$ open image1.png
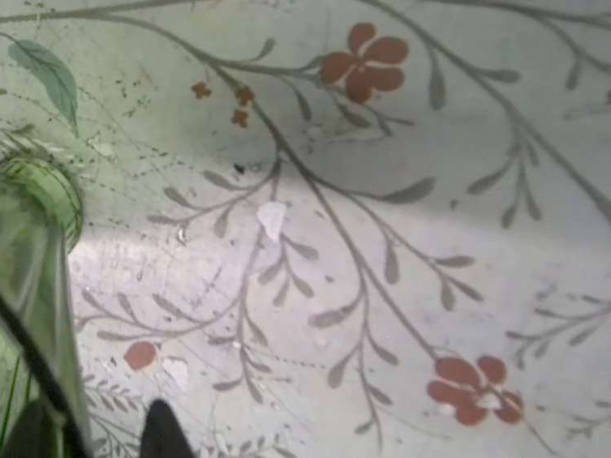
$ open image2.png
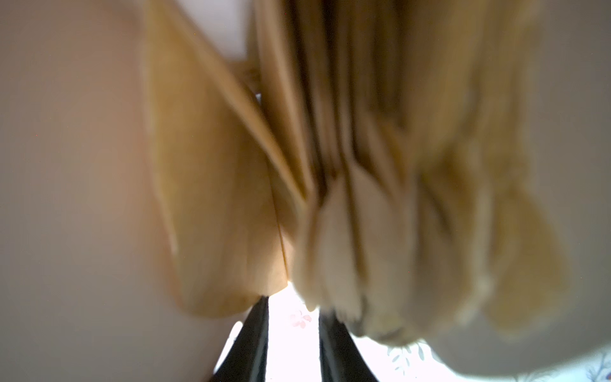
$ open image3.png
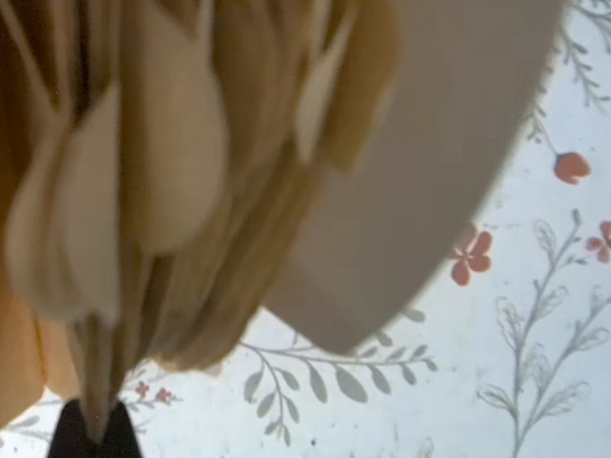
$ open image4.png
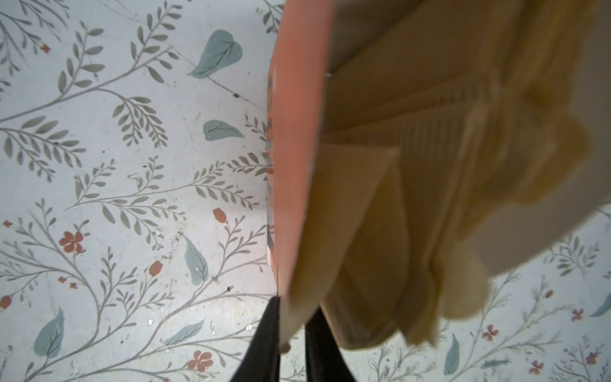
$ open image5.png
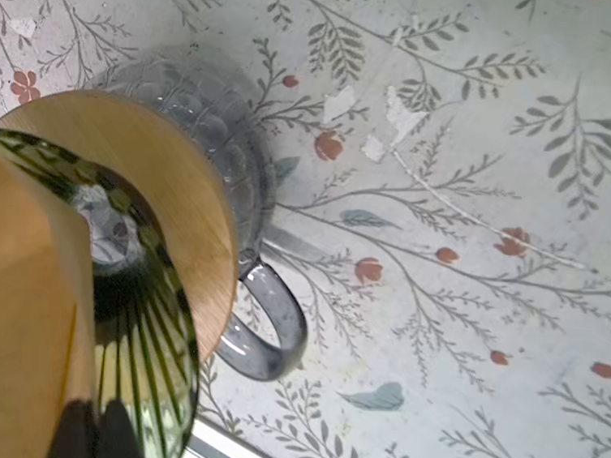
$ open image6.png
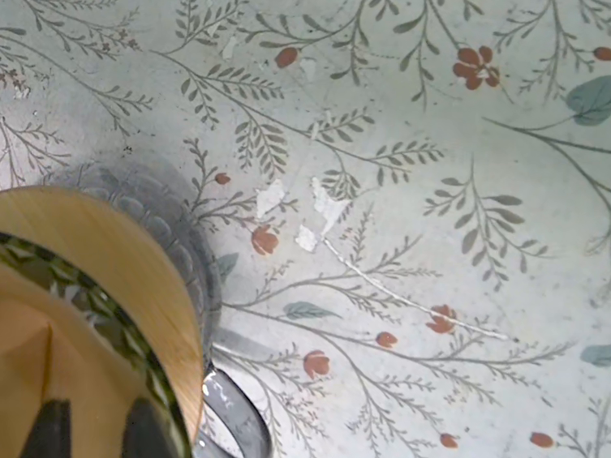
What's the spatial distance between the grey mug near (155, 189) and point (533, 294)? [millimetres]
167 millimeters
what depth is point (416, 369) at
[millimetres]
292 millimeters
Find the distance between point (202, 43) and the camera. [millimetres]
250 millimeters
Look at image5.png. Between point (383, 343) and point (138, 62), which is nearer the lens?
Point (138, 62)
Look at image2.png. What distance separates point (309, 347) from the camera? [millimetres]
141 millimeters
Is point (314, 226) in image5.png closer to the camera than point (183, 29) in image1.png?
No
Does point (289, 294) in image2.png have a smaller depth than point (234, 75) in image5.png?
Yes
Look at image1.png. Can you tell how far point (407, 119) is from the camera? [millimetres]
128 millimeters
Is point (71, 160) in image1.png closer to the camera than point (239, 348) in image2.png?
No
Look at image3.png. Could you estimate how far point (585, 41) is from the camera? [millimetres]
195 millimeters
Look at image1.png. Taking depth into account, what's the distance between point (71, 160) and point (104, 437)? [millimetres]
84 millimeters
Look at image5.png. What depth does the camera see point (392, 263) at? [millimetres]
286 millimeters
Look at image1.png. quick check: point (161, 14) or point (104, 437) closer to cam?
Point (161, 14)
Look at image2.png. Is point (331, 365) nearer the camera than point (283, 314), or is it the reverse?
Point (331, 365)
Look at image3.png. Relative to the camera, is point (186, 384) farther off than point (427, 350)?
No
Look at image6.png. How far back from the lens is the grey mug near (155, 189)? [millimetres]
256 millimeters
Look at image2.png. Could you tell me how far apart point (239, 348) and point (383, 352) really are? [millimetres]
121 millimeters
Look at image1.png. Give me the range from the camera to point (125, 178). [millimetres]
135 millimeters
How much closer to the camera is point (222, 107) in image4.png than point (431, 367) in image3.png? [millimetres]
77 millimeters
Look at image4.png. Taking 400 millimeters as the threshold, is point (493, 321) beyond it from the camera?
No
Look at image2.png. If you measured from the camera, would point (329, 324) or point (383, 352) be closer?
Point (329, 324)
